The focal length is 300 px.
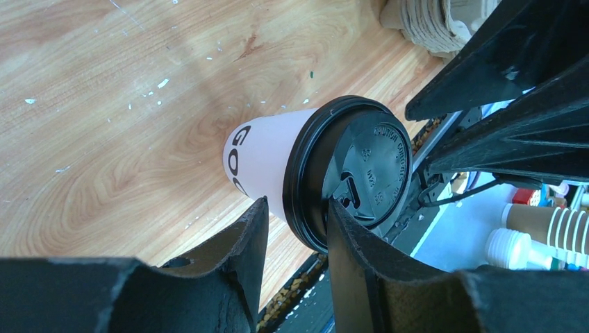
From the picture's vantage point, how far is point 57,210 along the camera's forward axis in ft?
0.57

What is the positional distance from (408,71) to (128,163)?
328mm

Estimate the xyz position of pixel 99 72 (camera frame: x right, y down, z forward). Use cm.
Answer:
(-12.0, -5.8, 17.8)

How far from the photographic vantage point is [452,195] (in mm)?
500

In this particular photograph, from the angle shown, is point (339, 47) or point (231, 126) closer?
point (231, 126)

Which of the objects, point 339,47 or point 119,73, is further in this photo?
point 339,47

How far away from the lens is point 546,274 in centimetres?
3.4

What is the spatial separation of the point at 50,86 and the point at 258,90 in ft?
0.44

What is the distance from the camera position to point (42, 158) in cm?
16.6

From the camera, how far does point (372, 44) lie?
326 mm

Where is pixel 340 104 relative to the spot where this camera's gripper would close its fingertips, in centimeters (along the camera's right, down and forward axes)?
(2.2, -5.0, 0.3)

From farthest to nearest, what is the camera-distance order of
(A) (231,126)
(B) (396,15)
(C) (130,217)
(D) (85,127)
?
(B) (396,15) → (A) (231,126) → (C) (130,217) → (D) (85,127)

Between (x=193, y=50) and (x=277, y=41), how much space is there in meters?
0.07

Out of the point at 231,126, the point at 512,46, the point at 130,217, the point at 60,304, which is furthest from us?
the point at 231,126

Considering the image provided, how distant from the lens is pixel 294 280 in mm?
325

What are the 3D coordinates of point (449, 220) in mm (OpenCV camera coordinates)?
(260, 89, 518)

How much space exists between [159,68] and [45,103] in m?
0.07

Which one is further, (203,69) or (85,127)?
(203,69)

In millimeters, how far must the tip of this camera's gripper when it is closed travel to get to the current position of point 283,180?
14

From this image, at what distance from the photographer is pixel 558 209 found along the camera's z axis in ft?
2.06

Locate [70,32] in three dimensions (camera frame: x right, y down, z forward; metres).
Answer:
(-0.129, -0.077, 0.166)

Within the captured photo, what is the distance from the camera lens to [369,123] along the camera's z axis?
6.04 inches

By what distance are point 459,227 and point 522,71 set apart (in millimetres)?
456

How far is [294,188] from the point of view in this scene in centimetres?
14.4

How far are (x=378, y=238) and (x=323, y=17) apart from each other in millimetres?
245

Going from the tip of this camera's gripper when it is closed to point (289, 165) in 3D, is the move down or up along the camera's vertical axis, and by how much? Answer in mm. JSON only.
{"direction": "up", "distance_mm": 19}

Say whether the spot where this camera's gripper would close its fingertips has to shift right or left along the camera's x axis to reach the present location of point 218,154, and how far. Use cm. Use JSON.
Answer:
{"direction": "left", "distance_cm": 6.2}
